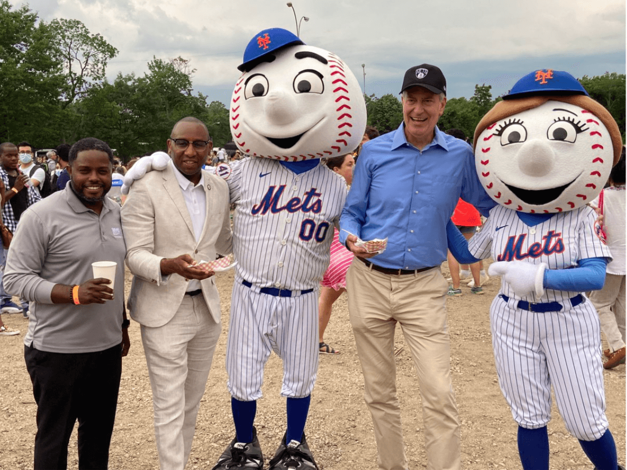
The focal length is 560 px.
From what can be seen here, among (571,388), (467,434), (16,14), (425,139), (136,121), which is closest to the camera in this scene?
(571,388)

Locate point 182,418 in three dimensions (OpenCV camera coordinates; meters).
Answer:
(-0.77, 1.09, 3.33)

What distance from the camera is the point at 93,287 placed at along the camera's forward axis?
8.73ft

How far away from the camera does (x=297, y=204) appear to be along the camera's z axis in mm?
3553

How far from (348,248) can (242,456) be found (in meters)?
1.58

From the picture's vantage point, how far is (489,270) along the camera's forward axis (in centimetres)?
318

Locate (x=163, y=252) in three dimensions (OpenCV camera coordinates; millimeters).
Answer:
(-879, 103, 3295)

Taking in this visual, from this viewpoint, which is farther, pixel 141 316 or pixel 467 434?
pixel 467 434

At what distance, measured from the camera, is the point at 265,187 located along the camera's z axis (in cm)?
361

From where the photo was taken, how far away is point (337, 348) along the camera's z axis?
20.4ft

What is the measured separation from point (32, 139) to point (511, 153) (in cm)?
3083

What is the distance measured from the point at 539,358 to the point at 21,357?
17.0 feet

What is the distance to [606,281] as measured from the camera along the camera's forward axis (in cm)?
529

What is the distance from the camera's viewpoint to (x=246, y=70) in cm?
362

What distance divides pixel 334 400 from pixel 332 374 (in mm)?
562

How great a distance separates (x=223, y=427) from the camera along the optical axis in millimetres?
4450

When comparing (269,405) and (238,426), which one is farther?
(269,405)

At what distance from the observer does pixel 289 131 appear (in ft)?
11.1

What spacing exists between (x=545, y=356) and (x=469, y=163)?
1227 mm

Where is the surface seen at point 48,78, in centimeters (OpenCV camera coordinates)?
(-1364, -805, 2891)

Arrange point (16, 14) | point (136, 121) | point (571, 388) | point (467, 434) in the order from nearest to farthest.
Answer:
point (571, 388) → point (467, 434) → point (16, 14) → point (136, 121)

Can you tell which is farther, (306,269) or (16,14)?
(16,14)

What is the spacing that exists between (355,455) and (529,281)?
76.1 inches
